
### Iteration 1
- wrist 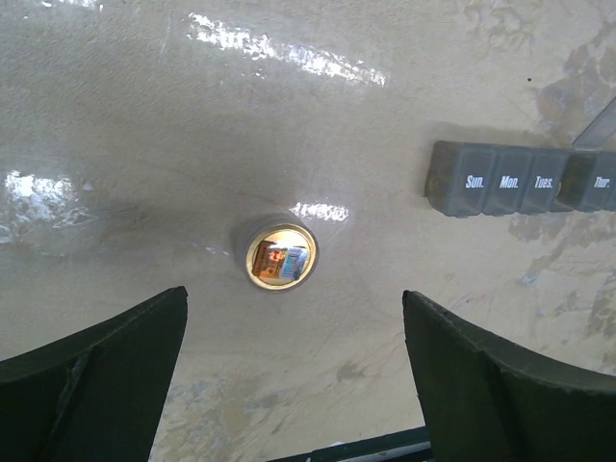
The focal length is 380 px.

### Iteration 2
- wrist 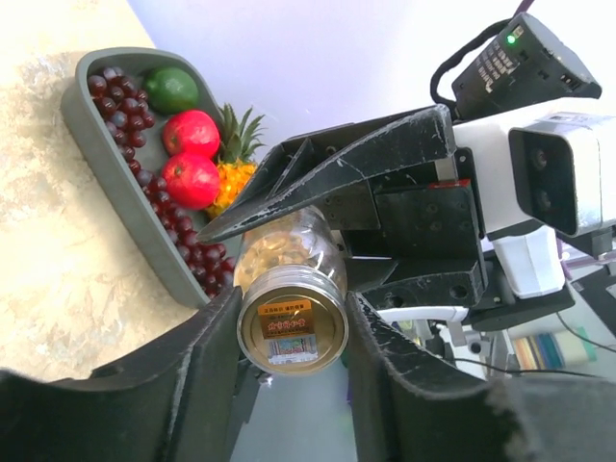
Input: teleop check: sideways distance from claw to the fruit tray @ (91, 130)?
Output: Left by 8.9 in.

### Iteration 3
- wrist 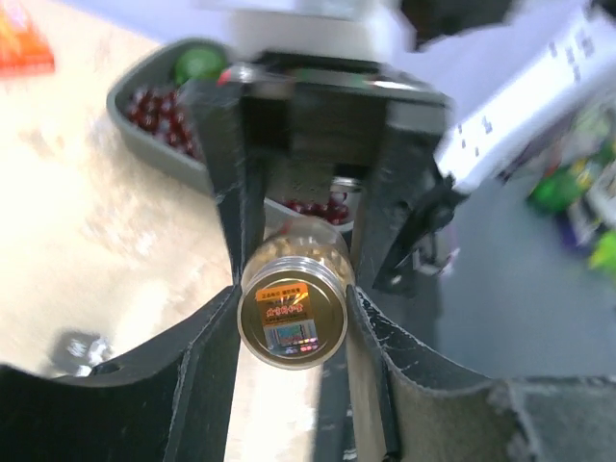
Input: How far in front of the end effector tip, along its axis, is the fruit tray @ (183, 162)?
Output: Roughly 10.5 in.
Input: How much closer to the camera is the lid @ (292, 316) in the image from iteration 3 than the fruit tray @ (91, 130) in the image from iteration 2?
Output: 10.3 in.
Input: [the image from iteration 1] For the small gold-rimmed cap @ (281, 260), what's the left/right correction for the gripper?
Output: Left by 0.3 in.
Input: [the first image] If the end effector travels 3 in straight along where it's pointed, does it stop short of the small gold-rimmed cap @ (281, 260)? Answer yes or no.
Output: No.
